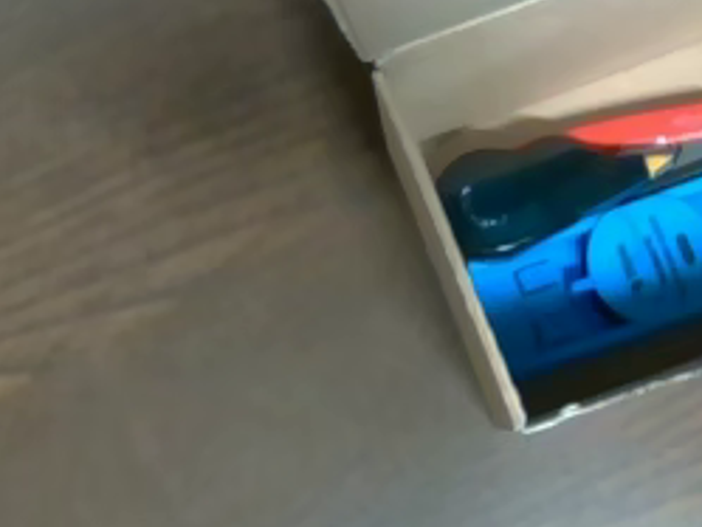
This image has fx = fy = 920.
**Could you estimate how far the point at (x=277, y=398) is from the camera? Answer in metres. A rough figure will do. Answer in JSON.**
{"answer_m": 0.40}

**Estimate the camera's range to the point at (x=133, y=474). Answer in metres. A rough figure will do. Answer in JSON.**
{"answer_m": 0.40}

**How much more distant than the point at (x=356, y=18) is the point at (x=54, y=455)? Answer in metres. A rough figure will do. Answer in JSON.**
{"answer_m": 0.06}

**The point at (x=475, y=69) is how far from the camera? Answer in metres. A rough figure will do. Answer in JSON.**
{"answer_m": 0.36}

**What's the 3D distance the point at (x=133, y=474) to the point at (x=54, y=455)? Answer in metres. A rough figure will do. Answer in JSON.**
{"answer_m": 0.04}

